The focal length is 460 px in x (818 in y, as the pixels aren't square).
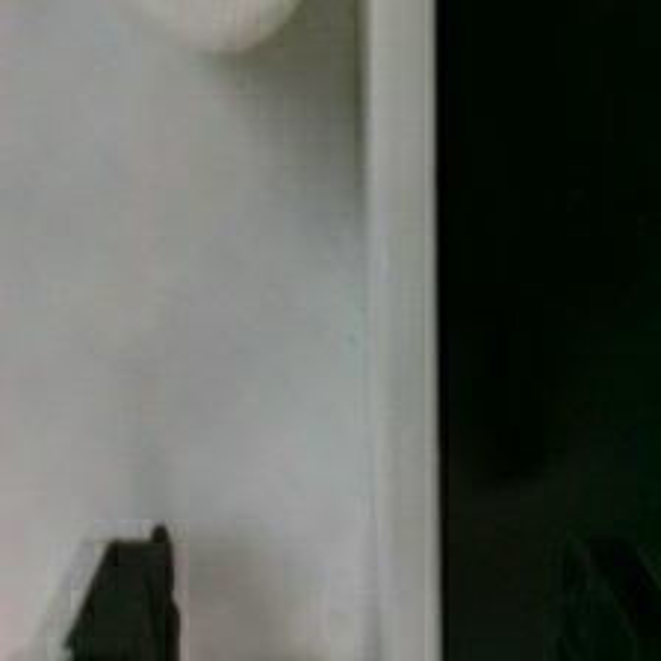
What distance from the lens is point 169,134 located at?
0.083m

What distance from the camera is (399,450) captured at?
82mm

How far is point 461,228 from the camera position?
3.05 inches

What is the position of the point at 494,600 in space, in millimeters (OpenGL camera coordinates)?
(30, -29, -89)

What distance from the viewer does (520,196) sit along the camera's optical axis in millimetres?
77

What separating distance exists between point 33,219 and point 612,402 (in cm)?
11.4

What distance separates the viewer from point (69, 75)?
8.0 centimetres

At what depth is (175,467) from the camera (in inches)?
3.66

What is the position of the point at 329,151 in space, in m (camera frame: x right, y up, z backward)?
(-0.001, 0.018, -0.085)

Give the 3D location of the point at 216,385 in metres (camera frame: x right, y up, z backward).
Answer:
(-0.023, -0.007, -0.091)

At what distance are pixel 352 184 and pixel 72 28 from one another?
5.0 cm

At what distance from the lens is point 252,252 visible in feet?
0.285

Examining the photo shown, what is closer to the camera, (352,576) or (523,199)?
(523,199)

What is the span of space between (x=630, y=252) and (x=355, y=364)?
55 millimetres

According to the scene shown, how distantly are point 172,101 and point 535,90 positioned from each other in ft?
0.214

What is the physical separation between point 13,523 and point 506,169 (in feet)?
0.330

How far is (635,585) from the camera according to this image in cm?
7.1

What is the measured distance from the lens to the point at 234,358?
0.296 ft

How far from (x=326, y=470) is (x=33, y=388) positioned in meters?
0.057
